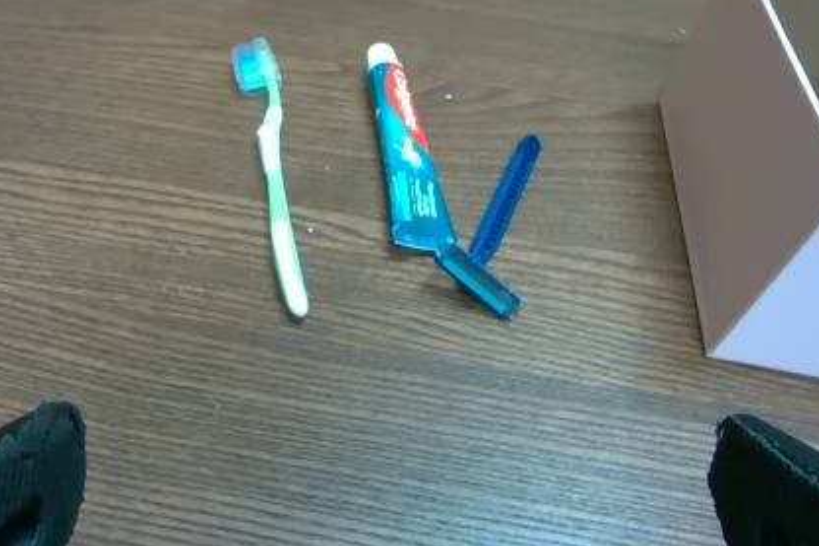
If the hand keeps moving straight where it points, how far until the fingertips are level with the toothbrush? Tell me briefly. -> Roughly 0.298 metres ahead of the tips.
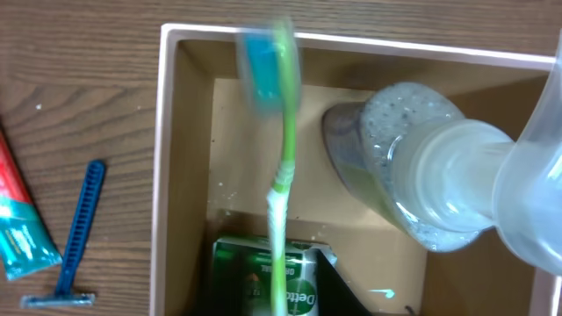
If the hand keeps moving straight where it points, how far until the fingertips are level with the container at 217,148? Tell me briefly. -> Roughly 0.133 metres ahead of the tips.
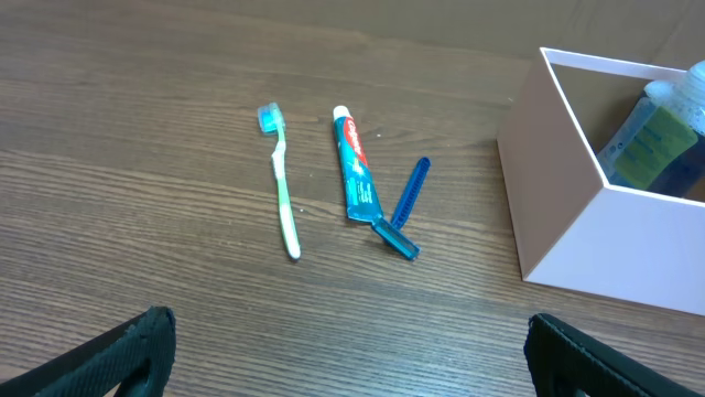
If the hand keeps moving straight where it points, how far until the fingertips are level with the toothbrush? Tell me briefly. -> Roughly 0.298 metres ahead of the tips.
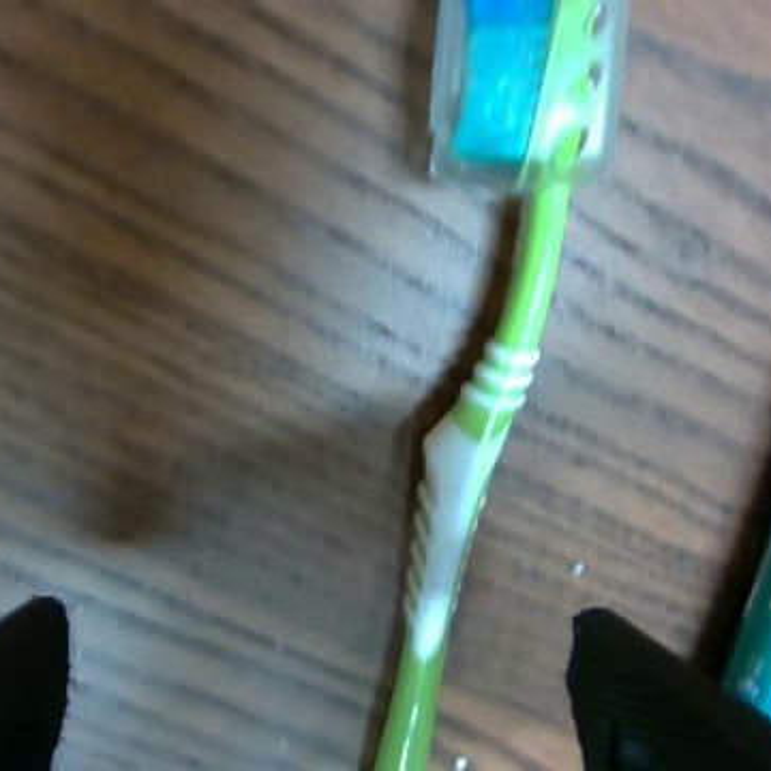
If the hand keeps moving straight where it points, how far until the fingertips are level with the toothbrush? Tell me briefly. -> Roughly 0.030 metres ahead of the tips.
